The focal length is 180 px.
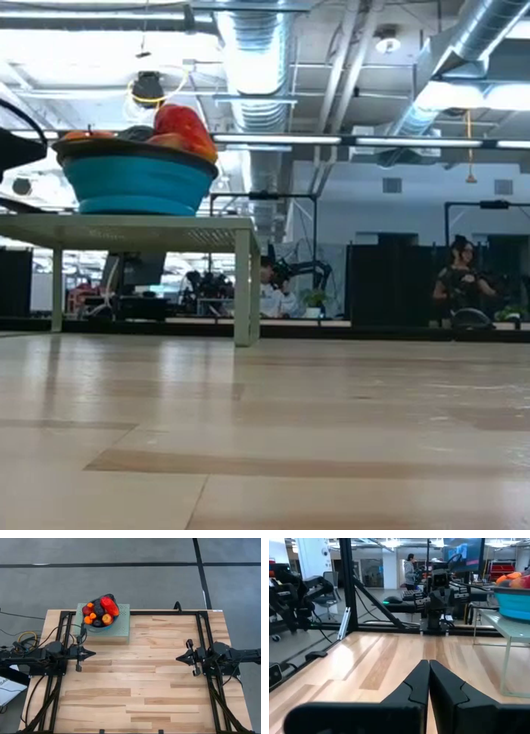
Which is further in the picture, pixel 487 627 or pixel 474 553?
pixel 474 553

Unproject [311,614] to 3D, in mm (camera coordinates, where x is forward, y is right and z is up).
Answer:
(851, -405, 102)

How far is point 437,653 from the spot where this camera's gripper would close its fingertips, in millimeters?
477

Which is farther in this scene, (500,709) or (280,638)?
(280,638)

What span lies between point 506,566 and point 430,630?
12.983 ft

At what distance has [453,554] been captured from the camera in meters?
1.21

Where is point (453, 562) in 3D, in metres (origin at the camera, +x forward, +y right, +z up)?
(1.239, 0.384, 0.522)

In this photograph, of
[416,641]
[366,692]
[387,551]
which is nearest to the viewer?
[366,692]

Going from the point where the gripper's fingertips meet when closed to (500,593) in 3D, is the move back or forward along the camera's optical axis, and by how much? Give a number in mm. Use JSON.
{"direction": "forward", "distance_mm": 305}

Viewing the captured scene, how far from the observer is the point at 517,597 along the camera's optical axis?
378mm

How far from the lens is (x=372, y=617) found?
3.080 ft

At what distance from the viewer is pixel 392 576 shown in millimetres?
4111

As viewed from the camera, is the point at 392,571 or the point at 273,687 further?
the point at 392,571

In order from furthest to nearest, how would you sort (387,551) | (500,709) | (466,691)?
(387,551), (466,691), (500,709)

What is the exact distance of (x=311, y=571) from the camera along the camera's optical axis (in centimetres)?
371.7

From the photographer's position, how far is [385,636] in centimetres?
73.7

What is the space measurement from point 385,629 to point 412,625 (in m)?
0.13

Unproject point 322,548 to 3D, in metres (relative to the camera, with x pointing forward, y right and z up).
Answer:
(3.655, -1.520, 1.747)

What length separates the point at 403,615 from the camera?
113.9 cm

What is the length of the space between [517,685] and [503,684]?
6.4 cm

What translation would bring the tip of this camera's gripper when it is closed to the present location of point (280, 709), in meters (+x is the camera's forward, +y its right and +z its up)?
(0.242, -0.243, -0.121)

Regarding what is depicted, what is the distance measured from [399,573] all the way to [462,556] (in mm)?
3181

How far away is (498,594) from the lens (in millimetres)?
425

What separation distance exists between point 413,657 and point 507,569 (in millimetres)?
4175

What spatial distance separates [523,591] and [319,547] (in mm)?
4113

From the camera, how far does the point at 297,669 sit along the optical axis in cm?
48.7

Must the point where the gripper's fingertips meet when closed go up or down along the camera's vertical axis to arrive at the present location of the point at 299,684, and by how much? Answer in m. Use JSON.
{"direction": "down", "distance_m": 0.094}
